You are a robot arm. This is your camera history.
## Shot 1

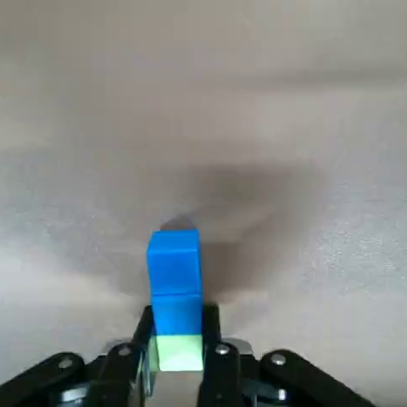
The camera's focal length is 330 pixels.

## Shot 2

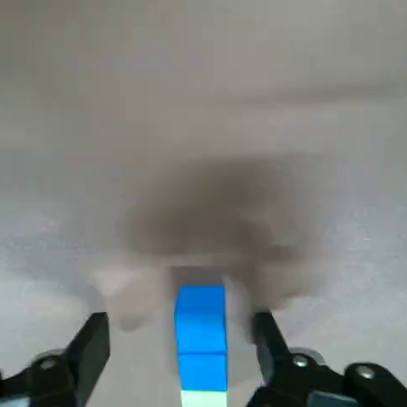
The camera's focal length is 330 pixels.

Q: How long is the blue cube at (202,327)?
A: 2.7 cm
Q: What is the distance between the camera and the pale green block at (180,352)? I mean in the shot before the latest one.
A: 13.2 cm
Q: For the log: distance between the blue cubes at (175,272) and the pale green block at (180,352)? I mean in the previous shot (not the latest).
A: 3.5 cm
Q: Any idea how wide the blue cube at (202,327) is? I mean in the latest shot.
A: 1.8 cm
